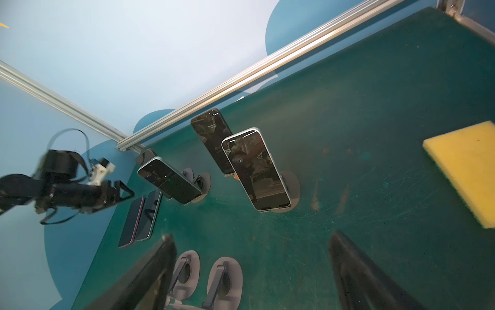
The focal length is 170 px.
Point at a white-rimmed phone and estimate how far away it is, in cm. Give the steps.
Location: (257, 169)
Edge pixels: (237, 133), (275, 210)
Size in the image = √((275 - 237)² + (210 - 133)²) = 86 px
Actual size ≈ 14.9 cm
Depth = focal length × actual size / size in the image = 170 × 14.9 / 86 = 29.5 cm
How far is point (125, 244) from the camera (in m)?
0.55
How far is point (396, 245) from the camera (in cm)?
23.7
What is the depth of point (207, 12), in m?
0.45
